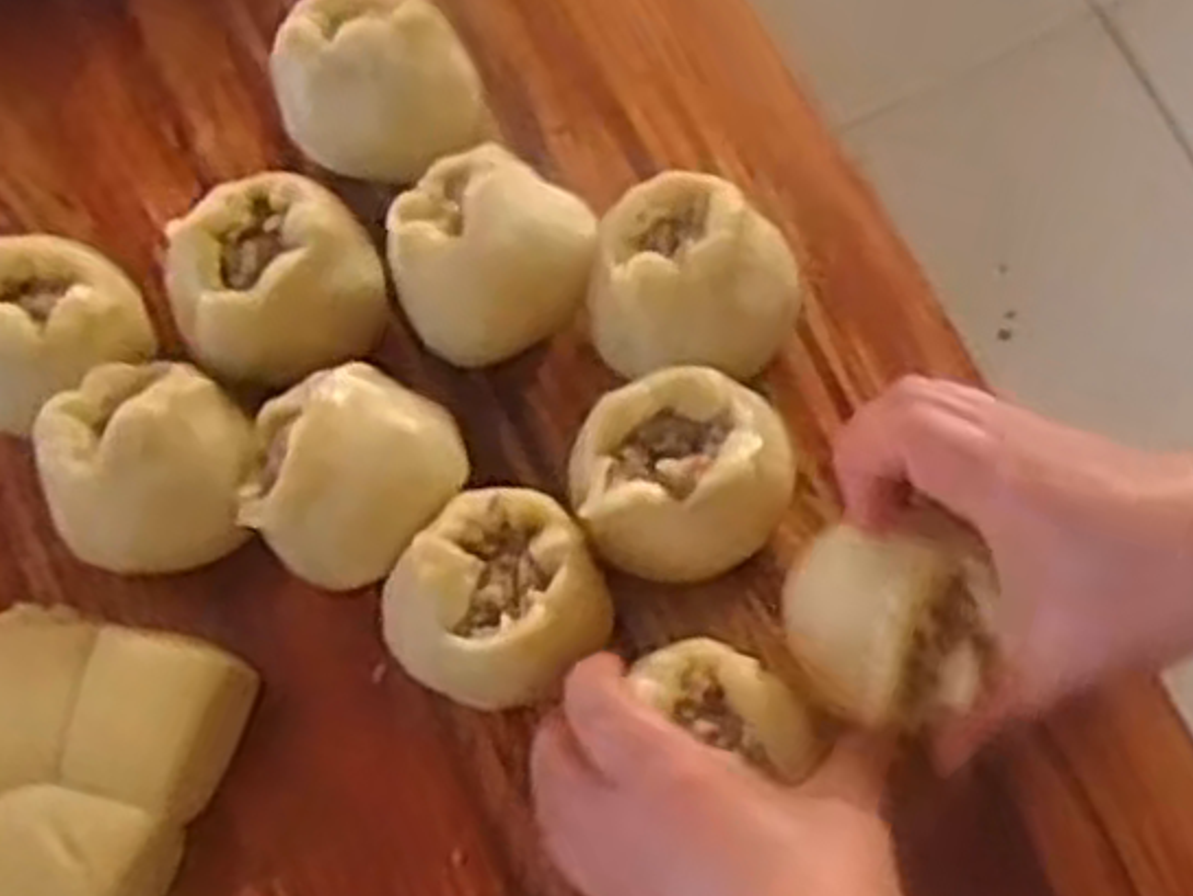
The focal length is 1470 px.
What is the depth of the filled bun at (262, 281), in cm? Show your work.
Opposite edges: (163, 280), (387, 281)
Real size ≈ 8.3 cm
Size in pixels = √((387 - 163)² + (281 - 280)²) = 224 px
Depth = focal length × real size / size in pixels = 1470 × 8.3 / 224 = 54.5 cm
